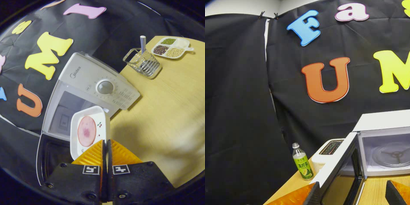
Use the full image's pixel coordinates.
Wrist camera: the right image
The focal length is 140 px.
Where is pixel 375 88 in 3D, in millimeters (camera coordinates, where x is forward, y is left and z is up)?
(694, -367, 101)

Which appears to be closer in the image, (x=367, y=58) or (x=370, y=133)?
(x=370, y=133)

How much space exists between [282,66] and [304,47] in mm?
194

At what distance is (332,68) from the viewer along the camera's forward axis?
0.80m

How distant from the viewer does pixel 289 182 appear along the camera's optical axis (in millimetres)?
538

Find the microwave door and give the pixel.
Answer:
(340, 183)

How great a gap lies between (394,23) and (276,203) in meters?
1.00

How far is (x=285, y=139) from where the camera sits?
2.993 ft

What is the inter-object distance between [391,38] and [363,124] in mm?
621

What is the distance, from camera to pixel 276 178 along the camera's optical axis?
32.05 inches

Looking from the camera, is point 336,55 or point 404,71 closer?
point 404,71

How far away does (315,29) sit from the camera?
0.84 metres

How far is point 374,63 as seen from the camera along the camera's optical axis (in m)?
0.69

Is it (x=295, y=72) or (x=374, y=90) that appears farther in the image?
(x=295, y=72)

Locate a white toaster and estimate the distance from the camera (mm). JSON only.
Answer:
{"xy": [329, 148], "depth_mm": 509}

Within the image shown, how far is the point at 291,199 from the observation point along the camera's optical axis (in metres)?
0.09

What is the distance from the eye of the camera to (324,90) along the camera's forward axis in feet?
2.66

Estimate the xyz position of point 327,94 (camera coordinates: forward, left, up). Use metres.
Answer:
(0.805, -0.116, 0.053)

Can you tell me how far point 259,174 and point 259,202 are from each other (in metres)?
0.25
